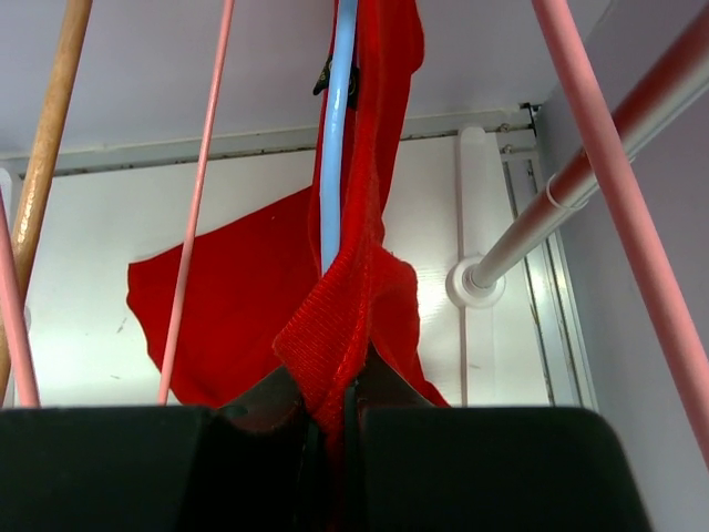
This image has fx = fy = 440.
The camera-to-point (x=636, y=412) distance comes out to 0.416 m.
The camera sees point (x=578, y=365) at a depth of 0.482 m.
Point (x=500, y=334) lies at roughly 0.466 m from the camera.
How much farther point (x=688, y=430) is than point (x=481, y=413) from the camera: 0.319 m.
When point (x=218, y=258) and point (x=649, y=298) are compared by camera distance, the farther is point (x=218, y=258).
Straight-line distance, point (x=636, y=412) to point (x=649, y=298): 0.367 m.
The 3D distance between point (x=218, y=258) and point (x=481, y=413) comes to 0.489 m.
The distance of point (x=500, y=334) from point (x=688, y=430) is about 0.175 m.
